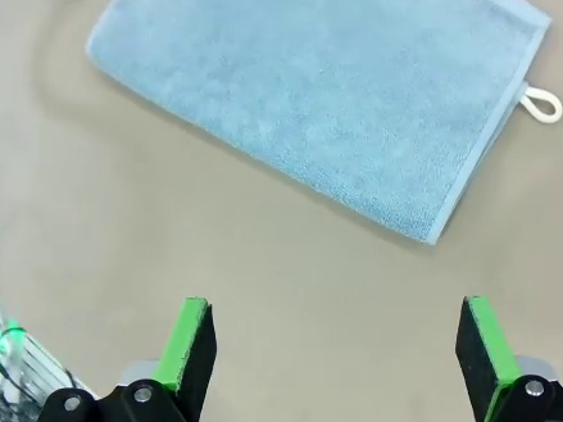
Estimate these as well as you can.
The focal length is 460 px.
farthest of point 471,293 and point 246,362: point 246,362
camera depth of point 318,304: 362 millimetres
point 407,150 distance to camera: 319 millimetres
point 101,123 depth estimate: 413 millimetres
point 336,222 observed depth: 349 millimetres
